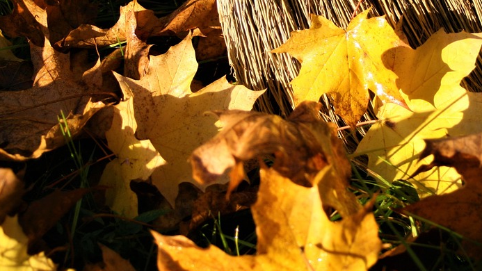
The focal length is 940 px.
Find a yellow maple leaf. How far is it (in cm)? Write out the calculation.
Pixel: (179, 112)
Edges: (167, 199), (190, 39)
Apparent span = √((190 − 167)² + (199 − 39)²) = 162 px
Real span ≈ 10.3 cm
Depth = focal length × real span / apparent span = 940 × 10.3 / 162 = 59.8 cm
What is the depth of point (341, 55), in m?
0.589
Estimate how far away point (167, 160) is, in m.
0.592
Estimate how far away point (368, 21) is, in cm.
58.2
